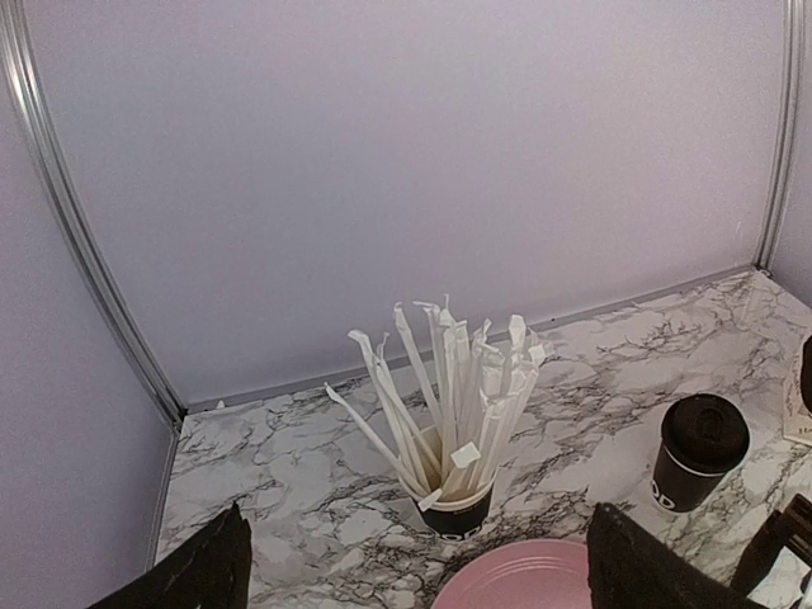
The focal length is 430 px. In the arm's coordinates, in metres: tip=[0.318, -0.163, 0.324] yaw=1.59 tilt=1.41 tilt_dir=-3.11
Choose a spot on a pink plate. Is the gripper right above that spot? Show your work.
Pink plate: pixel (534, 574)
Going straight down, the gripper lands: below the picture
Error right in the picture ~ 0.072 m
Error up in the picture ~ 0.097 m
Picture right, in the arm's axes = (cos(yaw), sin(yaw)) = (cos(1.59), sin(1.59)) = (-0.019, 1.000)
Picture up, in the arm's axes = (-sin(yaw), cos(yaw)) = (-1.000, -0.019)
Move = error right * picture right + error up * picture up = 0.072 * (-0.019, 1.000) + 0.097 * (-1.000, -0.019) = (-0.098, 0.070) m
New position = tip + move = (0.318, -0.163) + (-0.098, 0.070) = (0.220, -0.093) m
Length of the move = sqrt((-0.098)**2 + 0.070**2) = 0.120 m
Lined up (within 0.02 m)? 0.120 >= 0.02, so no
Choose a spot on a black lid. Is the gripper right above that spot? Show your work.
Black lid: pixel (706, 434)
Going straight down, the gripper lands: below the picture
Error right in the picture ~ 0.230 m
Error up in the picture ~ 0.144 m
Picture right, in the arm's axes = (cos(yaw), sin(yaw)) = (cos(1.59), sin(1.59)) = (-0.019, 1.000)
Picture up, in the arm's axes = (-sin(yaw), cos(yaw)) = (-1.000, -0.019)
Move = error right * picture right + error up * picture up = 0.230 * (-0.019, 1.000) + 0.144 * (-1.000, -0.019) = (-0.148, 0.227) m
New position = tip + move = (0.318, -0.163) + (-0.148, 0.227) = (0.170, 0.064) m
Length of the move = sqrt((-0.148)**2 + 0.227**2) = 0.271 m
Lined up (within 0.02 m)? 0.271 >= 0.02, so no
